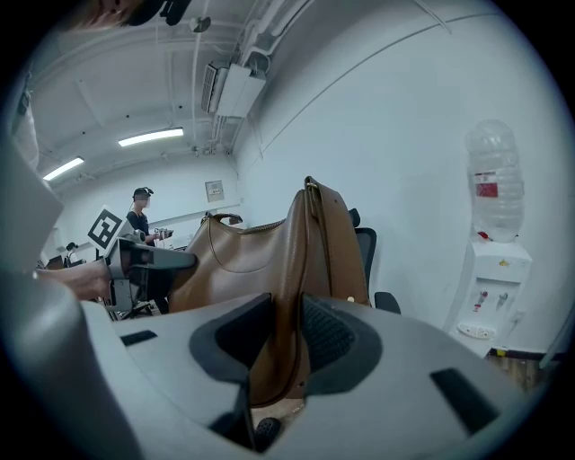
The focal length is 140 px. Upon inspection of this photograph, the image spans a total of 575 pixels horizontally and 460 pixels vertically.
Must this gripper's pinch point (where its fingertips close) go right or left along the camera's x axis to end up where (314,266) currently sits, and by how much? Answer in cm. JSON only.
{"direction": "right", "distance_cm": 3.1}

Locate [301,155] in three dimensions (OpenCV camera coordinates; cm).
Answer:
(14.6, -79.6, 136.3)

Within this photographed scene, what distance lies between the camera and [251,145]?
2318 millimetres

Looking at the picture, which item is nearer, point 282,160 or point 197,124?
point 282,160

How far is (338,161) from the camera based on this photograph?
3.374 feet

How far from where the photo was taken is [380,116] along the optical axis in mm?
636

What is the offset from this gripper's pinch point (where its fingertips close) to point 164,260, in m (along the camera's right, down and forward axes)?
(-0.173, -0.008, 0.049)

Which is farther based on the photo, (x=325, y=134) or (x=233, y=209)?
(x=233, y=209)

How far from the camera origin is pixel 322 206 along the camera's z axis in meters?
0.136

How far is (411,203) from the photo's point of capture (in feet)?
2.155

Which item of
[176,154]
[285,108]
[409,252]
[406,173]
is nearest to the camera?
[406,173]

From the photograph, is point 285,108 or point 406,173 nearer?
point 406,173

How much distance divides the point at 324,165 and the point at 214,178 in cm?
318.4

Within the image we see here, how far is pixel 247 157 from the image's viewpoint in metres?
2.571

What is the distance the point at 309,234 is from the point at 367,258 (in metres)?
0.814

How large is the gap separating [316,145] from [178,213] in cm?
344.5

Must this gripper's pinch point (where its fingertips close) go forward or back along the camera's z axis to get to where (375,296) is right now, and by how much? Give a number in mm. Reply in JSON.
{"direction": "forward", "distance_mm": 379}

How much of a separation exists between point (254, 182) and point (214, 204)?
1520 mm

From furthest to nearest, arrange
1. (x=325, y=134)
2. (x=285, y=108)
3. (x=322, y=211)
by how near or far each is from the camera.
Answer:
(x=285, y=108), (x=325, y=134), (x=322, y=211)

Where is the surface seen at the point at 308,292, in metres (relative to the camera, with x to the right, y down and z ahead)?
(0.017, 0.053, 0.106)

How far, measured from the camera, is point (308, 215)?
13.0 centimetres

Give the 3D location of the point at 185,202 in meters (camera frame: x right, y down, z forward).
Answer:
(-2.563, -0.663, 2.890)

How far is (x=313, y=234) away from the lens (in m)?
0.124

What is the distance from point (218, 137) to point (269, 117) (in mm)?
1670

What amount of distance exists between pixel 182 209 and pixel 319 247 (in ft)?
12.627

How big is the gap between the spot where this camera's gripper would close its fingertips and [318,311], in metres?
0.036

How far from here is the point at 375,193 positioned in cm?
85.1
